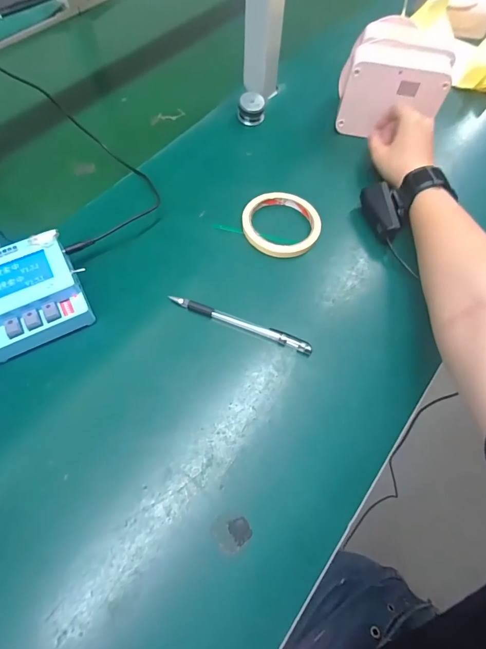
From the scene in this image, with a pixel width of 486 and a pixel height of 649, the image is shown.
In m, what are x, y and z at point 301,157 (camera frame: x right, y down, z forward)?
(0.085, -0.244, 0.516)

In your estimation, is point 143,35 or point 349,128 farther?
point 143,35

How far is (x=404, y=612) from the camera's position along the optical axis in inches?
15.02

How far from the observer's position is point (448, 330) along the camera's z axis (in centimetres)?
29.8

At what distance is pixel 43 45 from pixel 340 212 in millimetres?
671

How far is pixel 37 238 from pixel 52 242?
0.058 ft

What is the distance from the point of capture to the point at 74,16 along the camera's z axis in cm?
68.6

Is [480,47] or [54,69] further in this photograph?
[54,69]

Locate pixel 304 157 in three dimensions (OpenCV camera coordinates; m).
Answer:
(0.090, -0.244, 0.516)

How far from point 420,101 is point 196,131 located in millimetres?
303

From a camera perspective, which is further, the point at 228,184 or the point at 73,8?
the point at 73,8

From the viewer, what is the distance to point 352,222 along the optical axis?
0.460 metres

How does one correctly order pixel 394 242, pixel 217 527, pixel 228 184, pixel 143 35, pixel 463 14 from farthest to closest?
pixel 143 35
pixel 463 14
pixel 228 184
pixel 394 242
pixel 217 527

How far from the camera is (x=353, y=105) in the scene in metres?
0.488

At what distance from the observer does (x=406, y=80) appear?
453 millimetres

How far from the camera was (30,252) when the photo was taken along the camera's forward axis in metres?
0.357

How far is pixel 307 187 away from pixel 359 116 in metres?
0.119

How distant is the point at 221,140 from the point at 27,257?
316 mm

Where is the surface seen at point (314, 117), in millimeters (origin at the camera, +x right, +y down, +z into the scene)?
(108, -310, 531)

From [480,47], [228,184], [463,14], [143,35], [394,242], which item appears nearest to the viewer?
[394,242]

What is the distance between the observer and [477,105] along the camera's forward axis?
588 millimetres

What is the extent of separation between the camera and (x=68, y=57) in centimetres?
70.6

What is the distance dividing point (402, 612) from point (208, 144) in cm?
62.3
